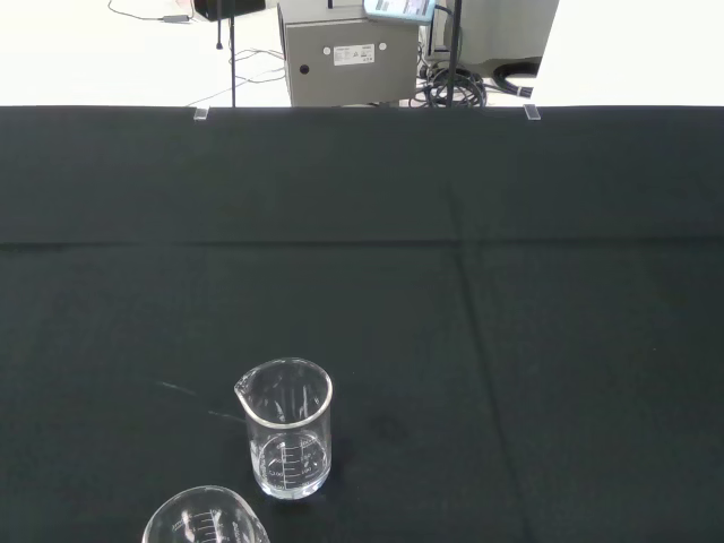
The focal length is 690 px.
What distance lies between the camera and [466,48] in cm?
295.6

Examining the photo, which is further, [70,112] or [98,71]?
[98,71]

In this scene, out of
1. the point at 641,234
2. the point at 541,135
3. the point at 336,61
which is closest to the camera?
the point at 641,234

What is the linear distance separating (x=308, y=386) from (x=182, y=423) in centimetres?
13.9

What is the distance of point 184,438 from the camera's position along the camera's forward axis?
59.5cm

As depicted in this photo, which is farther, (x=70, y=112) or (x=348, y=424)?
(x=70, y=112)

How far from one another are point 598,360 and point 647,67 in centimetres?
117.1

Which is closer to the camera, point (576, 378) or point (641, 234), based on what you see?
point (576, 378)

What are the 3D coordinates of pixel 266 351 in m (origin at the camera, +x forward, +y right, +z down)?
(0.672, -0.096, 0.077)

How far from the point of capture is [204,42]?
9.977 feet

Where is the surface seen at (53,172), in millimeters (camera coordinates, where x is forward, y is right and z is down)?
(906, -404, -130)

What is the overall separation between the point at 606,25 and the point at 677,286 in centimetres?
118.7

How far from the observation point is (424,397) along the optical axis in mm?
632

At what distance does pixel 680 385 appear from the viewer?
2.134 feet

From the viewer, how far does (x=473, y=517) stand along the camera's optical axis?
54.4 centimetres

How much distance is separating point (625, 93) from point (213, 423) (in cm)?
145.2

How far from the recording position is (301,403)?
1.804 feet

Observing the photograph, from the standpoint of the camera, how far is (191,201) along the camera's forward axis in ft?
2.823

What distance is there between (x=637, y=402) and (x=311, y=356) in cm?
30.4

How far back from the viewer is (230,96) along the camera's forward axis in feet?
8.757

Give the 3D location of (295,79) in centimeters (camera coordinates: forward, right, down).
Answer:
(239.0, -23.8, -66.6)

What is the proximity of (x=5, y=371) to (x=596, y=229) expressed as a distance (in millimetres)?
655

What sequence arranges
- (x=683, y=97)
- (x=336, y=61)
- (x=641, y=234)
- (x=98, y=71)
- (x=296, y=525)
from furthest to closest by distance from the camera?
(x=98, y=71) → (x=336, y=61) → (x=683, y=97) → (x=641, y=234) → (x=296, y=525)
